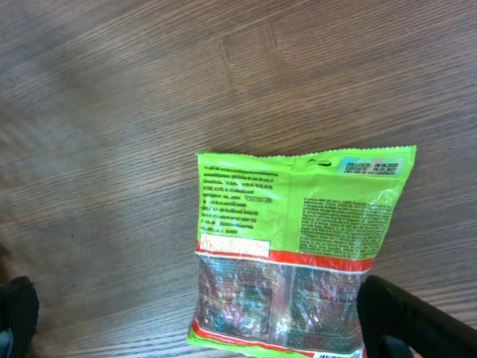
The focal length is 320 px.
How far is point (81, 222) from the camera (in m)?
0.274
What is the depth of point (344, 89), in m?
0.234
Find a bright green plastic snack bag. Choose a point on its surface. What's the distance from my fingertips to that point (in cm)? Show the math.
Where the fingertips would meet: pixel (196, 294), depth ≈ 9.5 cm
Bright green plastic snack bag: pixel (296, 210), depth ≈ 22.0 cm
Forward = object depth - fingertip depth = 22.0 - 9.5 = 12.5 cm
Right of the fingertips ≈ 6.7 cm
Down from the fingertips ≈ -1.3 cm
Total distance = √(forward² + right² + down²) = √(12.5² + 6.7² + (-1.3)²) = 14.2 cm
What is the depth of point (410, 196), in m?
0.236
